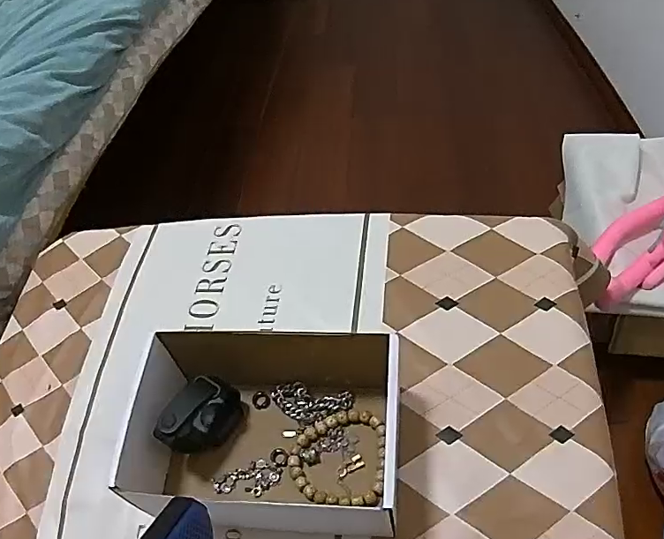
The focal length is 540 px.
1. Distance between the point at (464, 11) and the point at (138, 230) please
Measure in centimetres. Number only.
183.0
2. Is the gap between the camera and the point at (299, 52) smaller than 400 cm?
Yes.
3. Which of the point at (138, 230) and the point at (46, 460) is at the front, depth-wise?
point at (46, 460)
